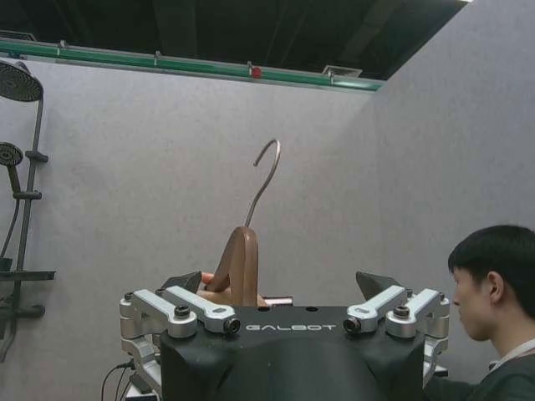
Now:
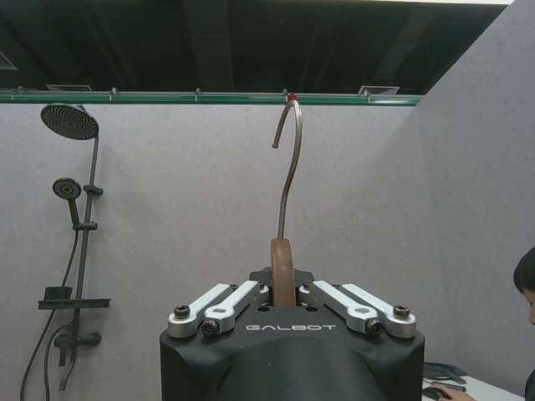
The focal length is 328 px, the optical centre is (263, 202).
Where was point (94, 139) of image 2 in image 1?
[38, 102]
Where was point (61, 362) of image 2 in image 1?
[1, 335]
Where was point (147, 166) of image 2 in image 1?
[98, 135]
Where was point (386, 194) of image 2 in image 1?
[339, 178]
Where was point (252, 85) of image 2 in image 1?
[217, 53]
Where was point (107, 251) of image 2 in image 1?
[52, 222]
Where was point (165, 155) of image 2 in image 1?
[119, 125]
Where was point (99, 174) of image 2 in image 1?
[44, 139]
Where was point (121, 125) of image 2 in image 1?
[70, 88]
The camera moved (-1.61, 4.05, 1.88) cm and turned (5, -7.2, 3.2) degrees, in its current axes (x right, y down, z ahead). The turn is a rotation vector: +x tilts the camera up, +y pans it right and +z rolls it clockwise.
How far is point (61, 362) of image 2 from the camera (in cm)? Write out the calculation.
Match in image 1: (1, 335)
Lens distortion: small
Corrected for the turn = (1, 335) rotated by (-5, 7.2, -3.2) degrees = (62, 369)
Disparity in y = 369 - 362 = 7 px, too small to triangulate
Estimated depth ≈ 134.3 cm
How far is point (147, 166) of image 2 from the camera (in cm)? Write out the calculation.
Match in image 1: (98, 135)
Lens distortion: small
Corrected for the turn = (98, 135) rotated by (-5, 7.2, -3.2) degrees = (146, 175)
Disparity in y = 175 - 166 = 9 px, too small to triangulate
Estimated depth ≈ 172.5 cm
